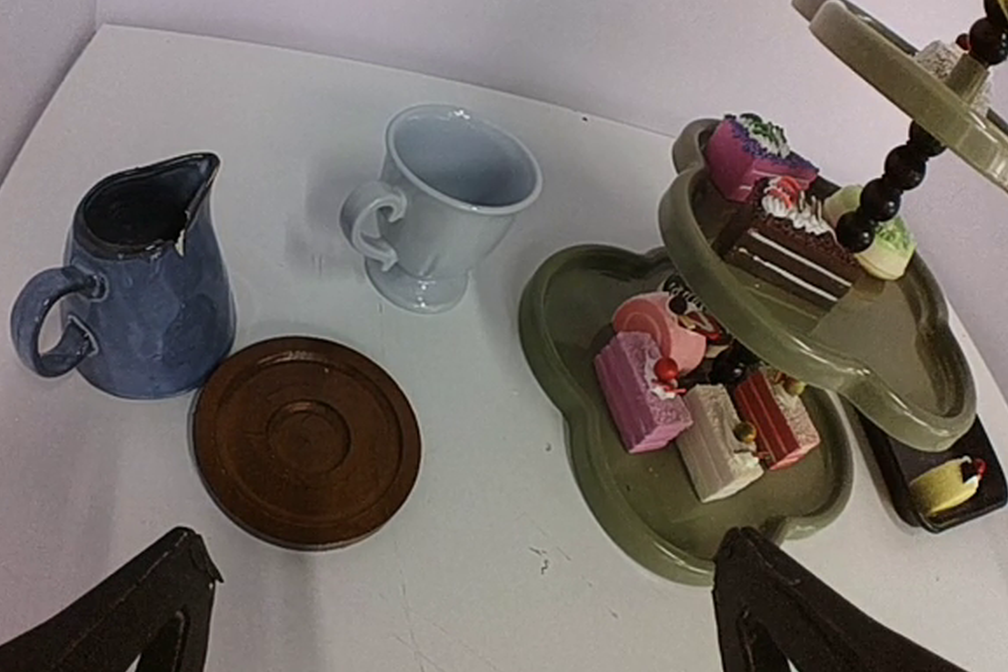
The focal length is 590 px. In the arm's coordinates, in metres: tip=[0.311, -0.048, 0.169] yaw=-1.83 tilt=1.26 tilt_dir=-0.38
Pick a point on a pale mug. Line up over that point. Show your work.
Pale mug: pixel (446, 205)
Spot straight below the gripper: (325, 663)
Error right in the image ≈ 0.015 m
Error up in the image ≈ 0.191 m
Image right, in the arm's axes = (cos(yaw), sin(yaw)) = (cos(-1.83), sin(-1.83)) = (-0.256, -0.967)
Image up, in the arm's axes = (-sin(yaw), cos(yaw)) = (0.967, -0.256)
Move = error right × image right + error up × image up = 0.015 × (-0.256, -0.967) + 0.191 × (0.967, -0.256) = (0.181, -0.063) m
New position = tip + move = (0.311, -0.048) + (0.181, -0.063) = (0.492, -0.111) m
Length of the move = √(0.181² + (-0.063)²) = 0.192 m
Lined up already (within 0.02 m)? 0.192 ≥ 0.02, so no
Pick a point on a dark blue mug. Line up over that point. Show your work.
Dark blue mug: pixel (137, 283)
Spot straight below the gripper: (325, 663)
Error right in the image ≈ -0.108 m
Error up in the image ≈ 0.118 m
Image right, in the arm's axes = (cos(yaw), sin(yaw)) = (cos(-1.83), sin(-1.83)) = (-0.256, -0.967)
Image up, in the arm's axes = (-sin(yaw), cos(yaw)) = (0.967, -0.256)
Move = error right × image right + error up × image up = -0.108 × (-0.256, -0.967) + 0.118 × (0.967, -0.256) = (0.142, 0.074) m
New position = tip + move = (0.311, -0.048) + (0.142, 0.074) = (0.453, 0.026) m
Length of the move = √(0.142² + 0.074²) = 0.160 m
Lined up already (within 0.02 m)? 0.160 ≥ 0.02, so no
